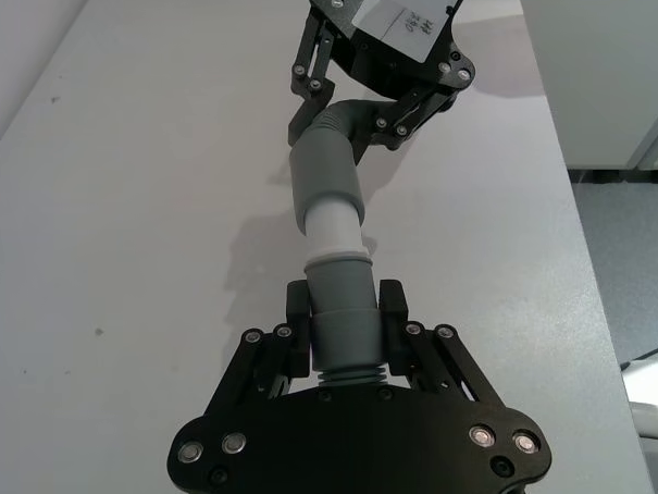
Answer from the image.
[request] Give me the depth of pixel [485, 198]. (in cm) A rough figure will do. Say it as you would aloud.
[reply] Thirty-three centimetres.
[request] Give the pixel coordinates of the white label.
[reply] [410, 11]
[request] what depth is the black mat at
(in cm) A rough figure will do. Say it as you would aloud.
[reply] Not visible.
